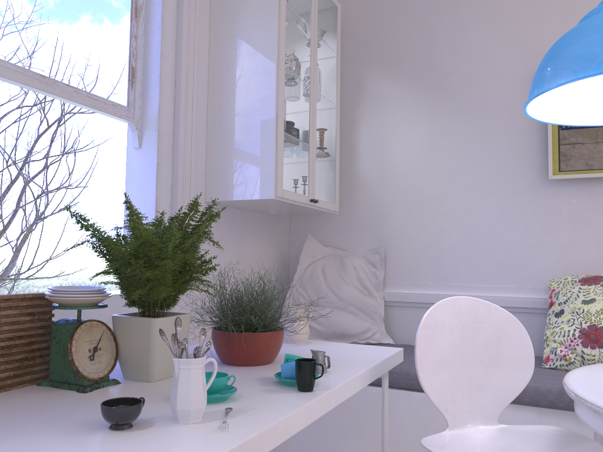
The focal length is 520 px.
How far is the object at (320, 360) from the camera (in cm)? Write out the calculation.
Opposite edges: (319, 350), (319, 372)
Real size ≈ 6.7 cm
Size in the image = 372 − 350 = 22 px
Depth = focal length × real size / size in the image = 520 × 6.7 / 22 = 158.4 cm
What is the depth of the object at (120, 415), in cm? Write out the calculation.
Opposite edges: (100, 405), (143, 405)
Real size ≈ 8.5 cm
Size in the image = 143 − 100 = 43 px
Depth = focal length × real size / size in the image = 520 × 8.5 / 43 = 102.8 cm
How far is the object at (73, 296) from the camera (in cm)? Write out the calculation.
Opposite edges: (45, 295), (110, 295)
Real size ≈ 17.4 cm
Size in the image = 110 − 45 = 65 px
Depth = focal length × real size / size in the image = 520 × 17.4 / 65 = 139.2 cm
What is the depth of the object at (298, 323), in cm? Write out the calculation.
Opposite edges: (302, 302), (298, 344)
Real size ≈ 16.9 cm
Size in the image = √((302 − 298)² + (344 − 302)²) = 42 px
Depth = focal length × real size / size in the image = 520 × 16.9 / 42 = 209.2 cm
